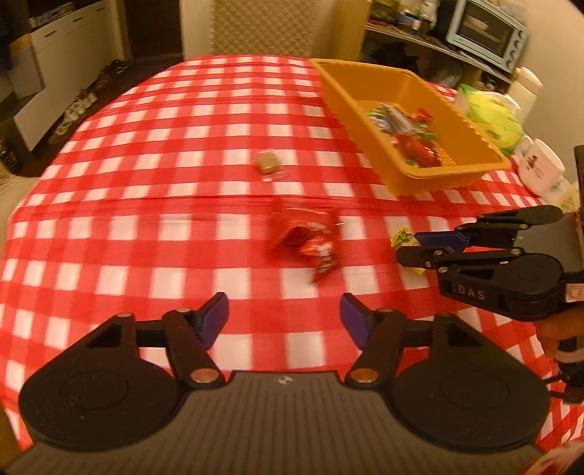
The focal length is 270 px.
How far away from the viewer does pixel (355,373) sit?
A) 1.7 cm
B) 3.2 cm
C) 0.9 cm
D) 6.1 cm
D
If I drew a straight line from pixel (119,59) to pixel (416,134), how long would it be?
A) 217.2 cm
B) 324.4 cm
B
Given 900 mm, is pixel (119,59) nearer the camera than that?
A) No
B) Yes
A
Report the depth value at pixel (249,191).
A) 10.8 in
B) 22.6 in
A
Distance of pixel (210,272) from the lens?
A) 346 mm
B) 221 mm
B
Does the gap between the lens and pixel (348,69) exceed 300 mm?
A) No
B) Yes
B
